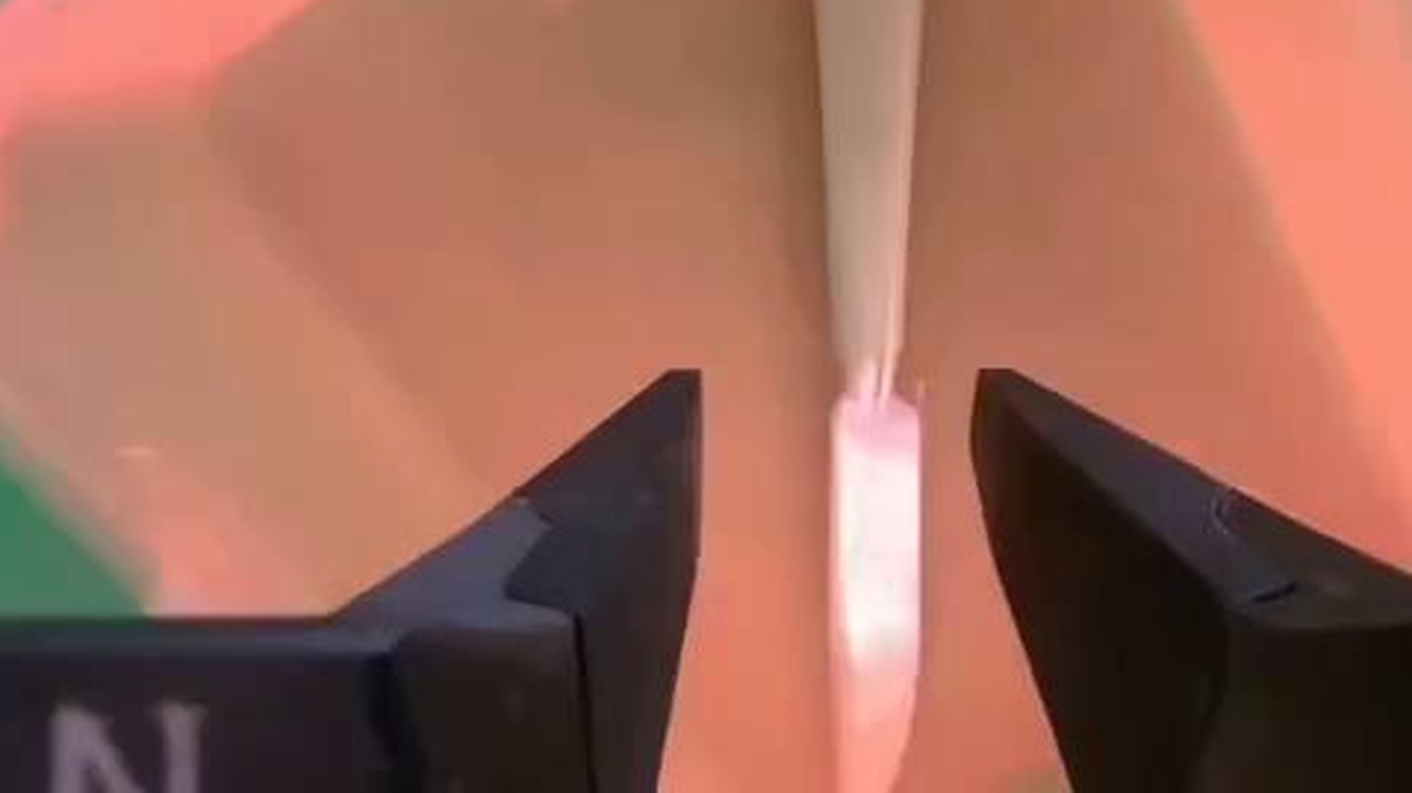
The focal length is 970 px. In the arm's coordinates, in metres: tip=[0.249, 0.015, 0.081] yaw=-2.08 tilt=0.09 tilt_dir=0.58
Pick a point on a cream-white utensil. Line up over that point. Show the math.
Cream-white utensil: at (862, 84)
Spot straight below the gripper: (860, 229)
Gap right in the picture ≈ -0.001 m
Gap up in the picture ≈ 0.028 m
Picture right, in the arm's axes = (cos(yaw), sin(yaw)) = (cos(-2.08), sin(-2.08)) = (-0.487, -0.873)
Picture up, in the arm's axes = (-sin(yaw), cos(yaw)) = (0.873, -0.487)
Move = gap right × picture right + gap up × picture up = -0.001 × (-0.487, -0.873) + 0.028 × (0.873, -0.487) = (0.025, -0.013) m
Target = tip + move = (0.249, 0.015) + (0.025, -0.013) = (0.274, 0.002) m
Length of the move = √(0.025² + (-0.013)²) = 0.028 m
Lined up before moving (within 0.02 m)? 0.028 ≥ 0.02, so no
